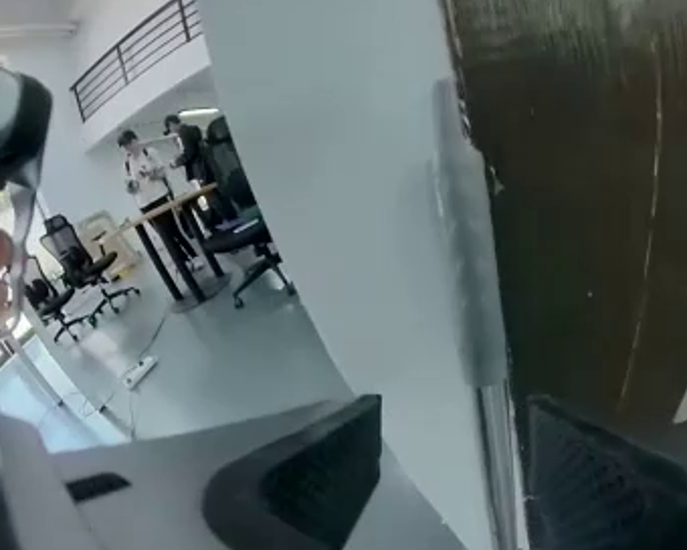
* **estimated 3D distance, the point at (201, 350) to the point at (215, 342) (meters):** 0.10
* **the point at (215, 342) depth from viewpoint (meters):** 1.86
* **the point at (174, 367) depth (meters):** 1.82
